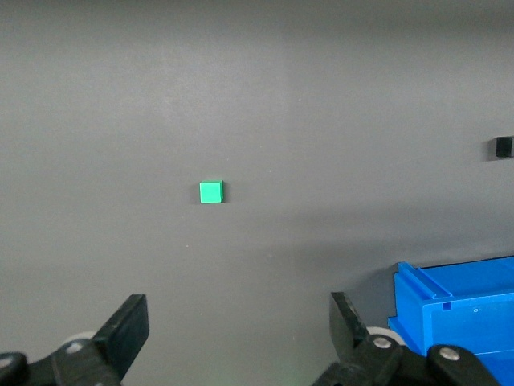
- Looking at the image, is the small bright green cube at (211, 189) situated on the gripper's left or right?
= left
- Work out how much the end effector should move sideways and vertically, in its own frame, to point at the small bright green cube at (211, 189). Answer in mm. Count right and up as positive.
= [-73, 41]
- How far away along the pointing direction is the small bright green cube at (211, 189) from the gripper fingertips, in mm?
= 382
